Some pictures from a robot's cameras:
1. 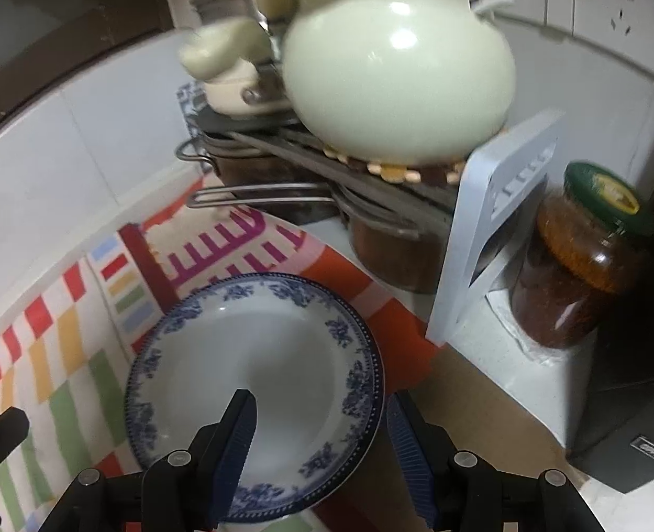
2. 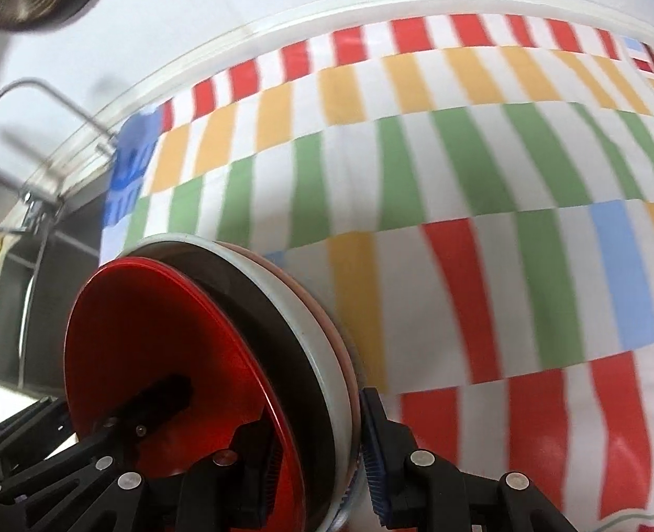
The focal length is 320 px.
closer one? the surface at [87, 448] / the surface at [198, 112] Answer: I'd say the surface at [87, 448].
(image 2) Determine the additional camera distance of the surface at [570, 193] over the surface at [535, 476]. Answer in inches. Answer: It's 2.3 in farther away.
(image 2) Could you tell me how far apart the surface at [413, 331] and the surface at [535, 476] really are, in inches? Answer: Best guess: 4.9 in.
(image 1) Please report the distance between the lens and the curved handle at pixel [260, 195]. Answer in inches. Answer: Estimated at 12.0 in.
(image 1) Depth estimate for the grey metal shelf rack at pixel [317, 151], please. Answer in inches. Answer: Around 9.2 in.
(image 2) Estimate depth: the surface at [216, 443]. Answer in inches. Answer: Approximately 5.5 in.
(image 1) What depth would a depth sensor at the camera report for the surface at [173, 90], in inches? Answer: Around 14.1 in.
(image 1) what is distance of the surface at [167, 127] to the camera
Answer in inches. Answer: I'd estimate 15.1 in.
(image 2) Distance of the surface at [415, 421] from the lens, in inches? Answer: Looks like 6.7 in.
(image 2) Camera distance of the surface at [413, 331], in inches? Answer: Looks like 7.5 in.
